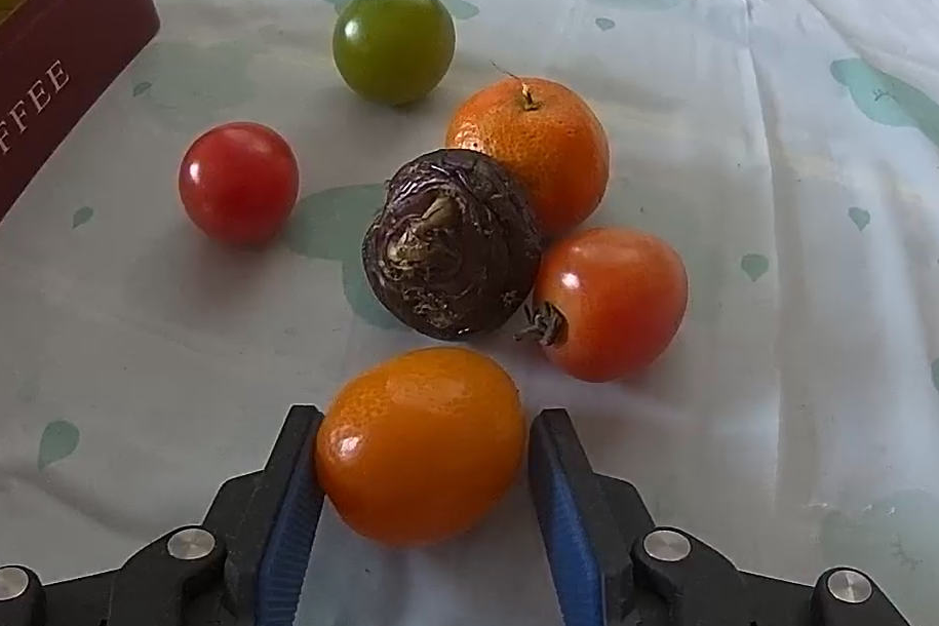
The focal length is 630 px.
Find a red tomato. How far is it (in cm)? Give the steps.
Position in the image: (238, 183)
Edge pixels: (238, 122), (238, 249)
Apparent span = 249 - 122 = 127 px
Actual span ~ 3.2 cm
Depth = focal length * actual span / apparent span = 630 * 3.2 / 127 = 15.9 cm
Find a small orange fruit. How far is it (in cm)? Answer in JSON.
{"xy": [421, 444], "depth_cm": 9.8}
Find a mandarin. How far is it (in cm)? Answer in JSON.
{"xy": [531, 152], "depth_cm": 13.7}
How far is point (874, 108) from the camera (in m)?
0.183
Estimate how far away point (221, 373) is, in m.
0.141
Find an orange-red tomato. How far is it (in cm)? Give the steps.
Position in the image: (610, 301)
Edge pixels: (582, 381), (632, 230)
Apparent span = sqrt((632 - 582)**2 + (381 - 230)**2) = 159 px
Actual span ~ 3.2 cm
Depth = focal length * actual span / apparent span = 630 * 3.2 / 159 = 12.7 cm
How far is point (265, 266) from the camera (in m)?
0.158
